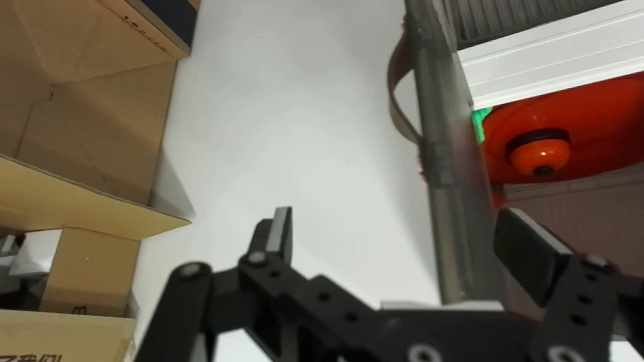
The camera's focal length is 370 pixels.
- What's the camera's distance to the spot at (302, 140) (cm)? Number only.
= 80.5
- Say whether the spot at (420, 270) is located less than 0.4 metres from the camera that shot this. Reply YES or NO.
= NO.
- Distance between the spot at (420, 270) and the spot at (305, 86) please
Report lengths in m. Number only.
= 0.496
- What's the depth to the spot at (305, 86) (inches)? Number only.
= 34.1
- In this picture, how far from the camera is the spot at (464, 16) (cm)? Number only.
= 39.7
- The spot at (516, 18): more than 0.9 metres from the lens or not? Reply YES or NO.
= NO.
